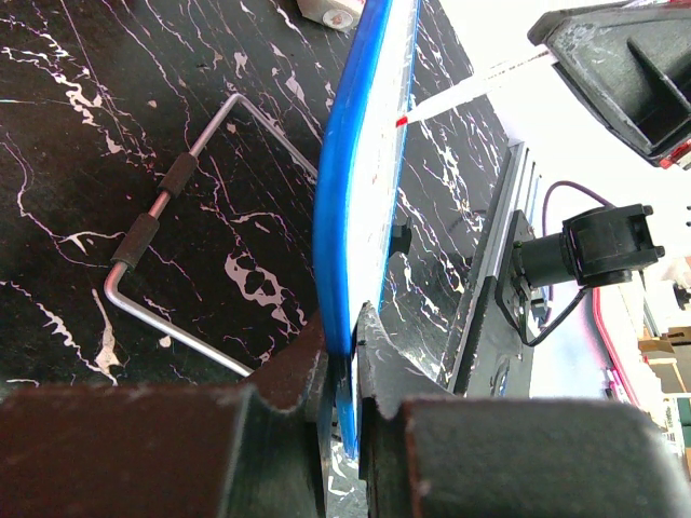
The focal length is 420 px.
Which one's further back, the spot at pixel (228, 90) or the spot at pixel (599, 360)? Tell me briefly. the spot at pixel (599, 360)
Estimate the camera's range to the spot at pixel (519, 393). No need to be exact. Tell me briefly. About 19in from the camera.
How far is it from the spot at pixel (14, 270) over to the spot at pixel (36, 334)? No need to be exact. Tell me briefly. Around 1in.
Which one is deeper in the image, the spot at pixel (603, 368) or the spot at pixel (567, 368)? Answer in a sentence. I'd go with the spot at pixel (603, 368).
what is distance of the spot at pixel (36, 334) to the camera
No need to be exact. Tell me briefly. Roughly 6in from the viewpoint.
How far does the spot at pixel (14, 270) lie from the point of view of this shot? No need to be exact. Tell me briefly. Around 6in.
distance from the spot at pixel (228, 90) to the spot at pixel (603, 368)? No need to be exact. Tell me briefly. roughly 32in
